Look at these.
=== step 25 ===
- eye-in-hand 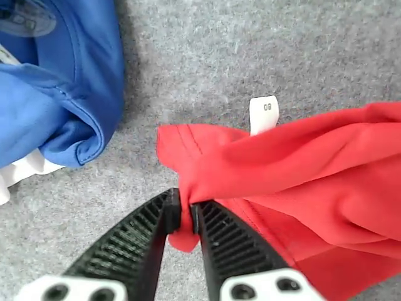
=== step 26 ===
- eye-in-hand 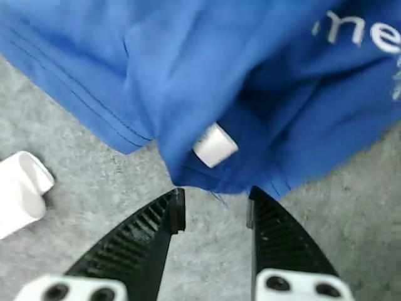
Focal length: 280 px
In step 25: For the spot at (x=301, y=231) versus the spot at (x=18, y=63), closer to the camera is the spot at (x=18, y=63).
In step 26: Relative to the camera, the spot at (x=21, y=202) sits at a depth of 7 inches.
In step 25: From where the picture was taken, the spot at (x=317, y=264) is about 7 inches away.
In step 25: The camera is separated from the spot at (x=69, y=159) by 6 inches.
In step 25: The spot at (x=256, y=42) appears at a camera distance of 7 inches.
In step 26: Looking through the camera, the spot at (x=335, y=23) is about 5 inches away.
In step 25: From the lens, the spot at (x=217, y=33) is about 7 inches away.
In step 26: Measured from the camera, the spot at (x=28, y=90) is 7 inches away.
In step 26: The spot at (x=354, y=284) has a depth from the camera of 6 inches.
